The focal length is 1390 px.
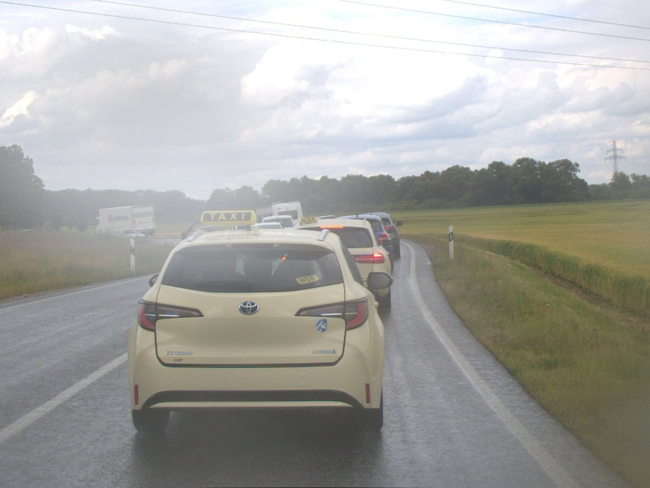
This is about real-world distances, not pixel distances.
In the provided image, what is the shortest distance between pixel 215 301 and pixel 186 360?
0.41 m

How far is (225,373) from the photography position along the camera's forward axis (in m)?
8.73

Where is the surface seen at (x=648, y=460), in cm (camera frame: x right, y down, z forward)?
(207, 138, 895)

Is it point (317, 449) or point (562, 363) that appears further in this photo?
point (562, 363)

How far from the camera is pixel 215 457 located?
29.4ft

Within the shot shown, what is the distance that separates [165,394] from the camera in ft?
28.6

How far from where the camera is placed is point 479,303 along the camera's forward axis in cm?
2323

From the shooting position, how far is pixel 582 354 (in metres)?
15.5

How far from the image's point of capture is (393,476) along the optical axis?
8590 millimetres

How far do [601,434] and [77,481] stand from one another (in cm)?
377

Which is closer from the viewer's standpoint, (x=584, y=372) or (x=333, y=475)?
(x=333, y=475)

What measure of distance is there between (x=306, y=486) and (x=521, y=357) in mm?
7177

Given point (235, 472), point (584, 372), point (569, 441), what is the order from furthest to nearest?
point (584, 372), point (569, 441), point (235, 472)

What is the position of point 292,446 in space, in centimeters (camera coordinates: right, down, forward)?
(-22, 135, 932)

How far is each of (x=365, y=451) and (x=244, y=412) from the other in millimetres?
834

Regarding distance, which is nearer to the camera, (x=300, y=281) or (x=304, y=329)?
(x=304, y=329)

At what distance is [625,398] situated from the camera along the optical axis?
38.1 feet

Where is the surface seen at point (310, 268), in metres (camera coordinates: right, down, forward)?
(-0.10, 0.17, 9.65)

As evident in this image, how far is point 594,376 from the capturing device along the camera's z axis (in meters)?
13.1

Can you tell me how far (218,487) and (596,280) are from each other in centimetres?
2904

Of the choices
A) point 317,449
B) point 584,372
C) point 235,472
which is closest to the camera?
point 235,472

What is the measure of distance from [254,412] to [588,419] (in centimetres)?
293

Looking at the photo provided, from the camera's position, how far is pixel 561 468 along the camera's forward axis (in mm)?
8647
